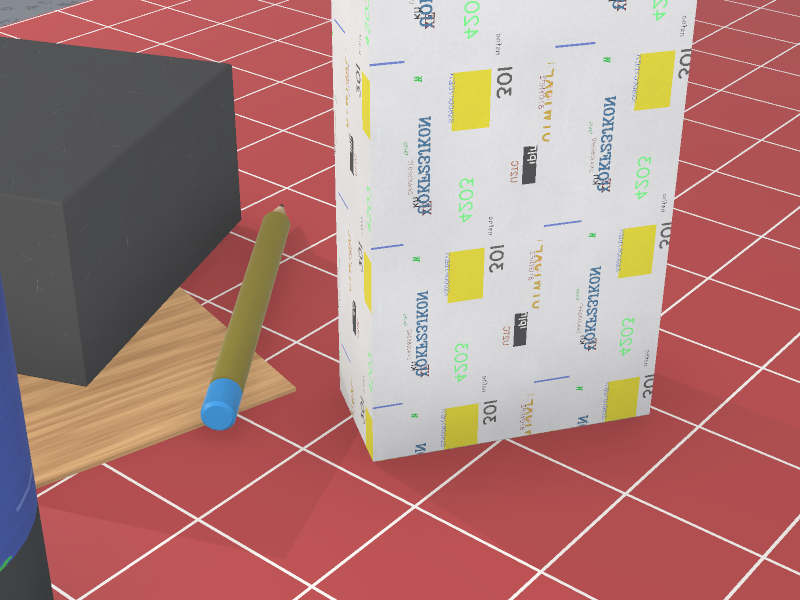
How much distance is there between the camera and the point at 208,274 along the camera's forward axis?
19.53 inches

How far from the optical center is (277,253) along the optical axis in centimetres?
49.0

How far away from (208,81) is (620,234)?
0.173 m

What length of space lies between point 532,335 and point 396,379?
41 mm

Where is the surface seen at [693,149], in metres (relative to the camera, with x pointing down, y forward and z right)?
(-0.066, 0.595, 0.128)

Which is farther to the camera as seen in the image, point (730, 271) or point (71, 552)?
point (730, 271)

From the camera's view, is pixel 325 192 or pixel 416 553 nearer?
pixel 416 553

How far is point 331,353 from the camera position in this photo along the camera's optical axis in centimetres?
45.0

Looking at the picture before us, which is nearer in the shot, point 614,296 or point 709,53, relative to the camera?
point 614,296

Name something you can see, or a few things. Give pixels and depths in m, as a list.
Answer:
- pen (245, 324): 0.443 m

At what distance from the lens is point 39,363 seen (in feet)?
1.411

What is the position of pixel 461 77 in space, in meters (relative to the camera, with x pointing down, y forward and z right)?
(-0.056, 0.345, 0.016)

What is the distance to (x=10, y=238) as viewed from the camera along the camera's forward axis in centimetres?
40.9

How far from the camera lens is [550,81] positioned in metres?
0.353

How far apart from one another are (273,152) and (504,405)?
22.8 cm

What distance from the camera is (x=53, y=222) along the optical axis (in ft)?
1.316

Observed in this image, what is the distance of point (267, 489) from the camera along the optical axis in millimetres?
388

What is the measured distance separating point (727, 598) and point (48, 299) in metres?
0.216
